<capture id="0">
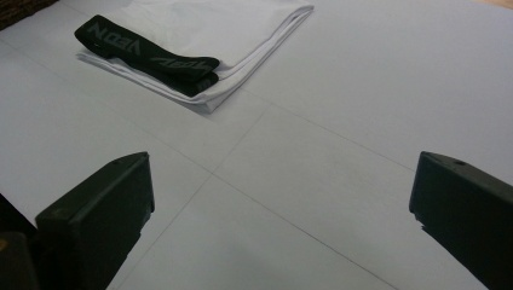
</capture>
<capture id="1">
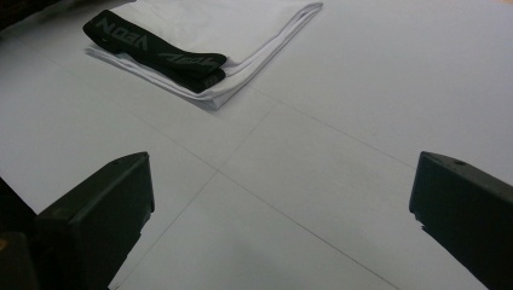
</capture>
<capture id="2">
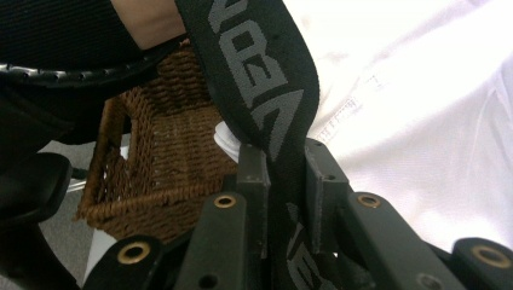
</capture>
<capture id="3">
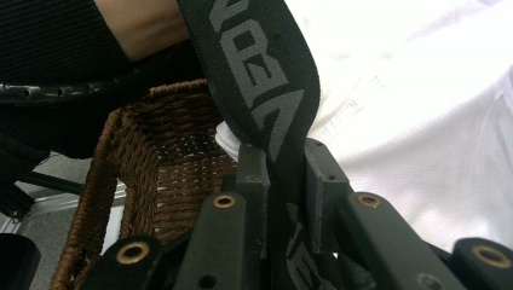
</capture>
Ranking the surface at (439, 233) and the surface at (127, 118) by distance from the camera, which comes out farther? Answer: surface at (127, 118)
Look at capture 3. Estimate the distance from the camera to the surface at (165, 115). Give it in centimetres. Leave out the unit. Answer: 30.7
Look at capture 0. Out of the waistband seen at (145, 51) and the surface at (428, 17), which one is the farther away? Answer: surface at (428, 17)
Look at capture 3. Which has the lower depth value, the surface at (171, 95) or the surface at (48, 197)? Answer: surface at (171, 95)
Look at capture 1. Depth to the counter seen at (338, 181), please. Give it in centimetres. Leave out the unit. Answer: 20.9
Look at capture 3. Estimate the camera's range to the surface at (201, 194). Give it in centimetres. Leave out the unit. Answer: 32.1
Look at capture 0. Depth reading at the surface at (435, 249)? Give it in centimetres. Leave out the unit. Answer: 18.2
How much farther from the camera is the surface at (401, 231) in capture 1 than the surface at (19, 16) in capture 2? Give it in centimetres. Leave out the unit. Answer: 4.8
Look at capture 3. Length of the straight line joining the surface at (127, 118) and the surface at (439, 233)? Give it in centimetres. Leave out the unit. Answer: 29.7
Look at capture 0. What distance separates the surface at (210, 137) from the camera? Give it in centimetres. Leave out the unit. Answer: 23.8
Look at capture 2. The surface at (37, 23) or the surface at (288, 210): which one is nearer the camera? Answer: surface at (288, 210)
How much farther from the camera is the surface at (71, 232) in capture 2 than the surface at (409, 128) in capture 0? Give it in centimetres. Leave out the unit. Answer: 88.2
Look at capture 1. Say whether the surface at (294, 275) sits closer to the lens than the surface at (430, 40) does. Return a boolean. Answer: true
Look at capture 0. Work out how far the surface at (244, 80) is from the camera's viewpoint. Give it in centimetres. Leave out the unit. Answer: 27.6
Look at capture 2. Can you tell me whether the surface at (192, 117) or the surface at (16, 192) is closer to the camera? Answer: surface at (16, 192)
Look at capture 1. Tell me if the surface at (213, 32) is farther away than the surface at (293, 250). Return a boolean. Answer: true
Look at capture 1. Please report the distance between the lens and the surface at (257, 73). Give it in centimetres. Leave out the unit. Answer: 27.9
